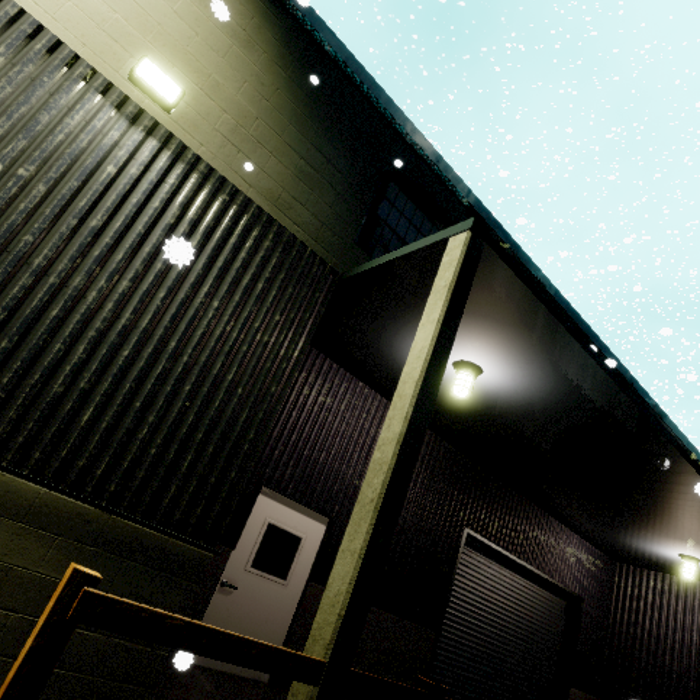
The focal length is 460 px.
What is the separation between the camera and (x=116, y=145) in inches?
170

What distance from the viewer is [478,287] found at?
497cm

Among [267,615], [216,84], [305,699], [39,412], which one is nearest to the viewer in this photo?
[305,699]

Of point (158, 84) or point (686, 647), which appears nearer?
point (158, 84)

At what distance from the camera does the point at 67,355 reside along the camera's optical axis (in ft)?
12.6

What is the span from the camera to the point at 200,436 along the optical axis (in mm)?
4482

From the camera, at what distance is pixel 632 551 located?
38.6ft

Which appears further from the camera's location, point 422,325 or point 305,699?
point 422,325

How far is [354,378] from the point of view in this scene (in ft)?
27.4

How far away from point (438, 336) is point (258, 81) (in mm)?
3870

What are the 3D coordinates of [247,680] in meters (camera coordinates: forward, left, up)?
(6.46, 1.48, -4.72)

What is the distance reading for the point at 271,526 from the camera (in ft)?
23.4

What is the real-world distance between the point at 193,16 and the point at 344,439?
6227mm

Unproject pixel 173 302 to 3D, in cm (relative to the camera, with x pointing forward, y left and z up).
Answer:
(448, 175, 47)

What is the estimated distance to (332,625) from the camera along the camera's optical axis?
2941mm

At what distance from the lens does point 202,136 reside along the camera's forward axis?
4.89 metres

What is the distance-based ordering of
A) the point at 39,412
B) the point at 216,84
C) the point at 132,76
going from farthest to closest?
the point at 216,84
the point at 132,76
the point at 39,412

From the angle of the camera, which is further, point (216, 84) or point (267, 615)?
point (267, 615)

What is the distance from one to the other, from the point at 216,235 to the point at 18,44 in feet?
7.47

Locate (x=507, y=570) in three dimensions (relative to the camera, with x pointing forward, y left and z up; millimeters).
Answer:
(10882, -3608, -5088)

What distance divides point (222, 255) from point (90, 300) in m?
1.41

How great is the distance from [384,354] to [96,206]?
4.36m

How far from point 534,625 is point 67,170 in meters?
12.9
